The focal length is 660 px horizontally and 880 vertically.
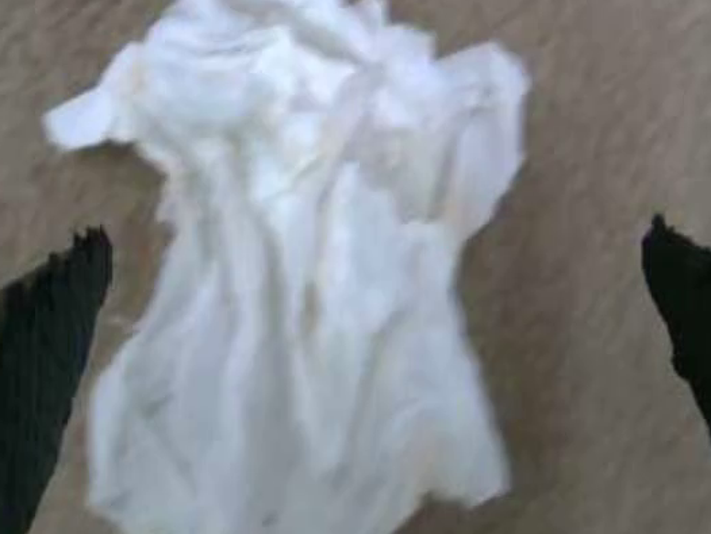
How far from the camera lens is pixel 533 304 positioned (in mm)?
151

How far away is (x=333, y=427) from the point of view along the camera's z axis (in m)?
0.122

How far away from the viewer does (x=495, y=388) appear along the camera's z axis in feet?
0.493

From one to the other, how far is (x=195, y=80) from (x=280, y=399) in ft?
0.164

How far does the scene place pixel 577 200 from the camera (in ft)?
0.501

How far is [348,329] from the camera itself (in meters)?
0.123

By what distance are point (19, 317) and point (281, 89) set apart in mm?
59

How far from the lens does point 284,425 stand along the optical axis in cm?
12.2

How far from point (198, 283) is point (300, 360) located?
0.92 inches

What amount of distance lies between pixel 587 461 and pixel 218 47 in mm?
104

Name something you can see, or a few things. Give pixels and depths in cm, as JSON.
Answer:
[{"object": "crumpled tissue", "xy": [307, 276], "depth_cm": 12.5}]

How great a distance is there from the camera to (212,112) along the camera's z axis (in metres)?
0.129

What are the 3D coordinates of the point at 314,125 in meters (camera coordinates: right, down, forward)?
(-0.008, -0.021, 0.129)

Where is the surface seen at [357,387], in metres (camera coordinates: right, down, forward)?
(0.000, 0.017, 0.123)

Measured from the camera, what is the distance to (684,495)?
0.145m
